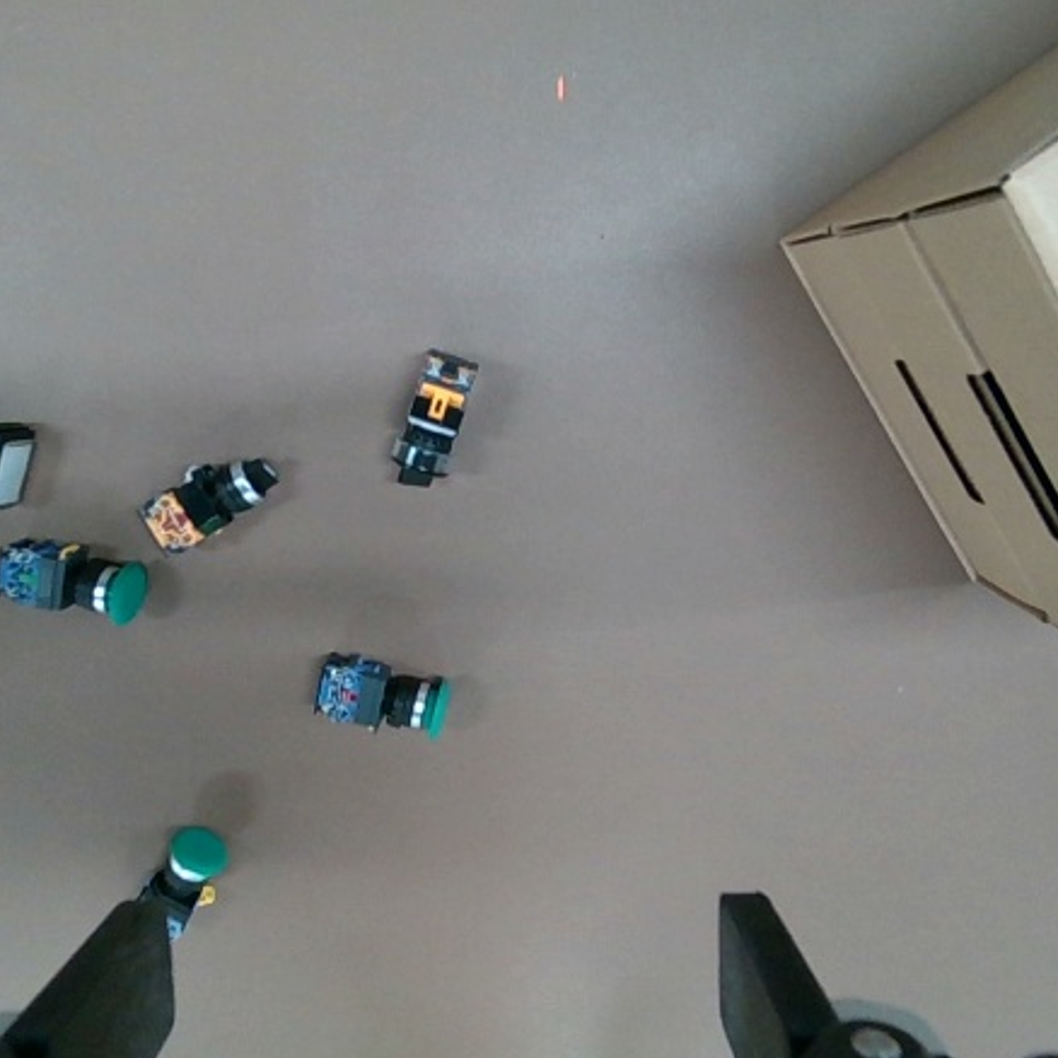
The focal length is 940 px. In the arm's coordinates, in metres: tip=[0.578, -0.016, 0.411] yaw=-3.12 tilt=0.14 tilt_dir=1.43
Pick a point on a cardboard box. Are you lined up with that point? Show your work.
Cardboard box: pixel (1042, 291)
Going straight down, the gripper lands at: (499, 496)
Gap right in the image ≈ 0.181 m
Gap up in the image ≈ 0.109 m
Image right, in the arm's axes = (cos(yaw), sin(yaw)) = (cos(-3.12), sin(-3.12)) = (-1.000, -0.022)
Image up, in the arm's axes = (-sin(yaw), cos(yaw)) = (0.022, -1.000)
Move = gap right · image right + gap up · image up = 0.181 · (-1.000, -0.022) + 0.109 · (0.022, -1.000) = (-0.179, -0.113) m
Goal = tip + move = (0.578, -0.016) + (-0.179, -0.113) = (0.399, -0.129) m
Distance to move = √((-0.179)² + (-0.113)²) = 0.212 m
Lined up (within 0.02 m)? 0.212 ≥ 0.02, so no
